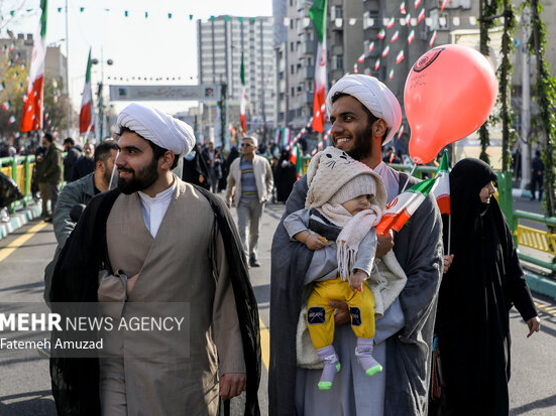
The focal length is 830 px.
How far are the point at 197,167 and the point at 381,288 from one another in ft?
34.7

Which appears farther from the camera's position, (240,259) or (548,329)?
(548,329)

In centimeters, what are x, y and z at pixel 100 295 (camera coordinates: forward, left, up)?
(309, 66, -33)

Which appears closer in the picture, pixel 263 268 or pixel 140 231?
pixel 140 231

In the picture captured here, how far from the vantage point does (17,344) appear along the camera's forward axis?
730 centimetres

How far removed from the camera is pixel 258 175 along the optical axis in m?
11.8

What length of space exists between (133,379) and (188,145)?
0.95 metres

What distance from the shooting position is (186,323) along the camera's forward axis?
314 cm

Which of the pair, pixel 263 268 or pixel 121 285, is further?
pixel 263 268

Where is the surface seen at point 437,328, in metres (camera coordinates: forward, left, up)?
(4.48, -0.86, -0.65)

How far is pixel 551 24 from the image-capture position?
53.1 m

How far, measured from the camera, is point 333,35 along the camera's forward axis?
240ft

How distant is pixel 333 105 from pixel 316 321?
0.88m

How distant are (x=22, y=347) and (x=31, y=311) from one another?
0.99 metres

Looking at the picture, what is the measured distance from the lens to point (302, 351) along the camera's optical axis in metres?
3.06

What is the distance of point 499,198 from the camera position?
11.4 meters

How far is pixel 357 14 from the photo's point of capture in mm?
66434

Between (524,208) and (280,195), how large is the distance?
7110 millimetres

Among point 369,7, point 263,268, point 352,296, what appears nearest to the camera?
point 352,296

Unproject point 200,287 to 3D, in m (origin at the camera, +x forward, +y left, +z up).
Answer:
(3.21, 0.30, -0.31)

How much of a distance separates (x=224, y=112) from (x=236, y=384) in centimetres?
5492

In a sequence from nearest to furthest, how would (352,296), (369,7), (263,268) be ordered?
(352,296) → (263,268) → (369,7)

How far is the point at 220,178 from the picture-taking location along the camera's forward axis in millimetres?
28736
